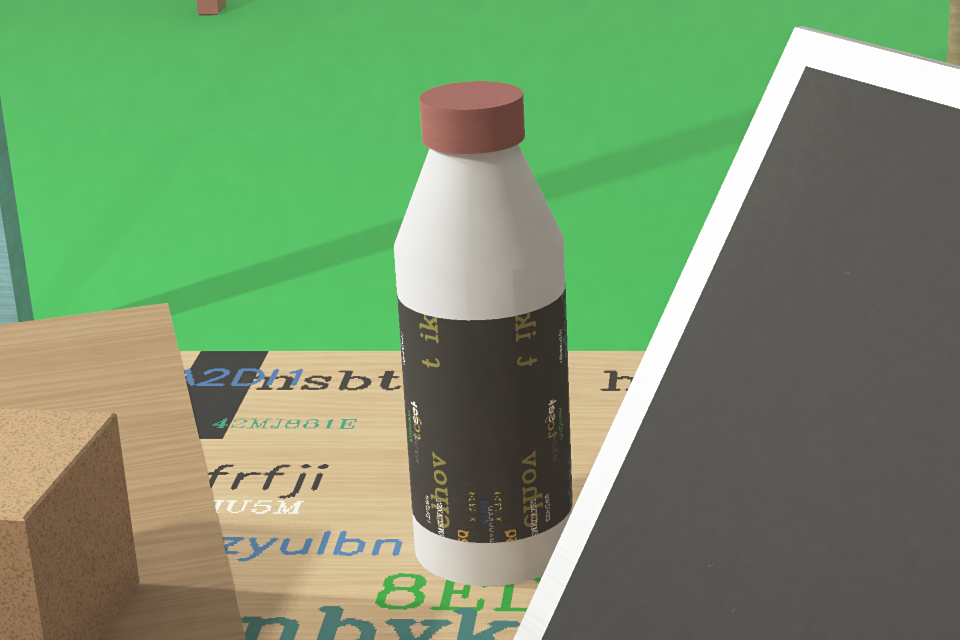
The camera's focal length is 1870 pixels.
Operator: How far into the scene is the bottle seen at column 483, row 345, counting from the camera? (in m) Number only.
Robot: 0.542
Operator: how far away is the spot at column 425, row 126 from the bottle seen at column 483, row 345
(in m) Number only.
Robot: 0.065
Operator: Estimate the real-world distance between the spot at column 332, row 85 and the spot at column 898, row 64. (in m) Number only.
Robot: 3.062
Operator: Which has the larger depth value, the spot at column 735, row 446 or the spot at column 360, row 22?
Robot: spot at column 360, row 22
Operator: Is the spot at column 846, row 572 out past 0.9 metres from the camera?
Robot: no
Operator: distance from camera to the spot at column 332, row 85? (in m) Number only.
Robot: 3.425
